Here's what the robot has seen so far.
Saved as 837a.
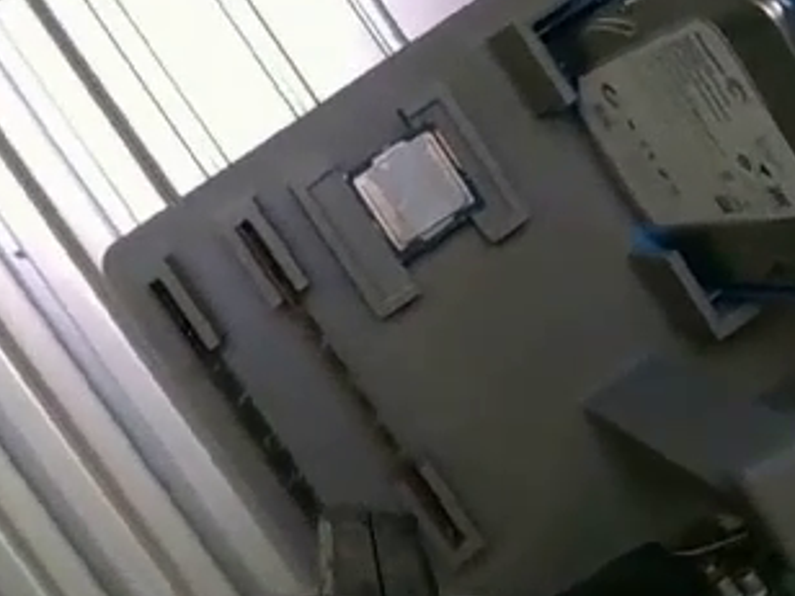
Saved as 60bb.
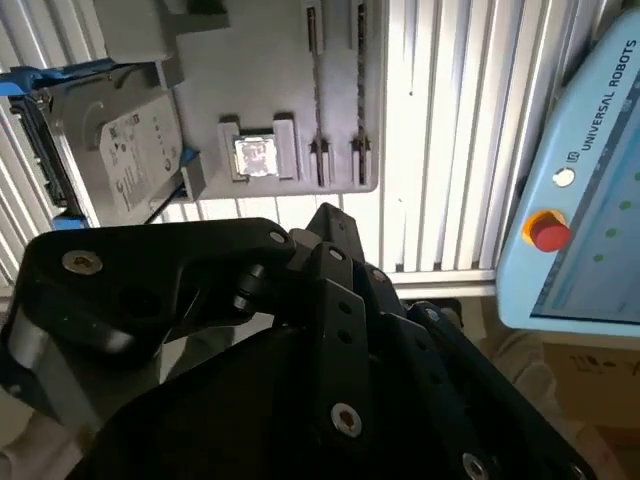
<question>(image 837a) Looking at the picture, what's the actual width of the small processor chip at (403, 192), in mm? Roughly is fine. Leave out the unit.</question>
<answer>35</answer>
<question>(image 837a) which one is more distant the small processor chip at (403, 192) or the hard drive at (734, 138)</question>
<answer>small processor chip</answer>
